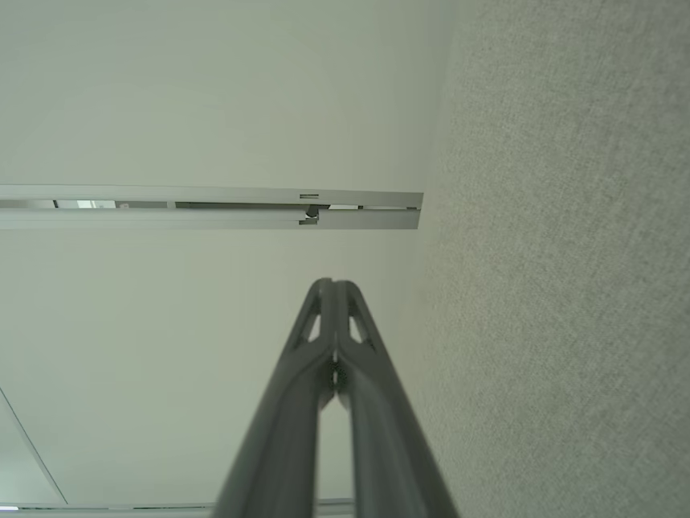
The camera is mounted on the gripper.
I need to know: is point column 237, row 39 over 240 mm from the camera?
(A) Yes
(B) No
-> (A) Yes
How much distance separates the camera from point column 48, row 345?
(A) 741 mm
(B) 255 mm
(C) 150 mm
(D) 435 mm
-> (A) 741 mm
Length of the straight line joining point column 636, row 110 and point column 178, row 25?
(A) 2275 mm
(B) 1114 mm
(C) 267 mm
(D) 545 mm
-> (D) 545 mm
